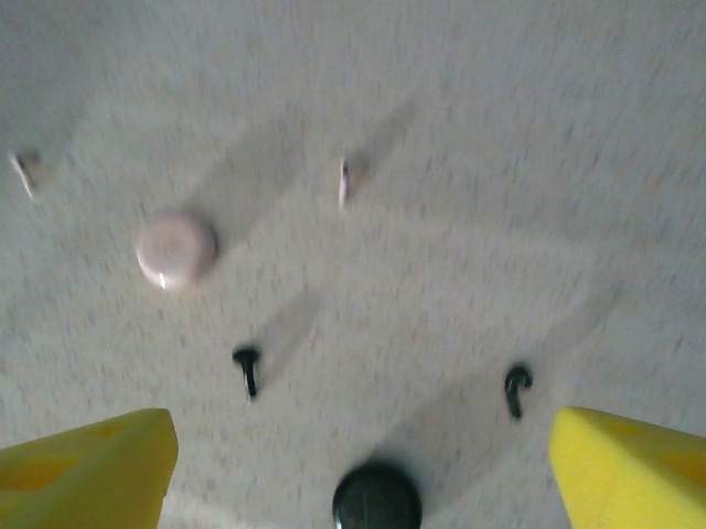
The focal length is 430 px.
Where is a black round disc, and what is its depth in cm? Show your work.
Position in the image: (376, 496)
Endpoints: (334, 495), (418, 495)
Apparent size = 418 − 334 = 84 px
Physical size ≈ 4.7 cm
Depth = focal length × physical size ÷ apparent size = 430 × 4.7 ÷ 84 = 24.1 cm
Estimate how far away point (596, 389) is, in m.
0.242
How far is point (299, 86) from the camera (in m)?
0.295
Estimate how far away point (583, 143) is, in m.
0.266
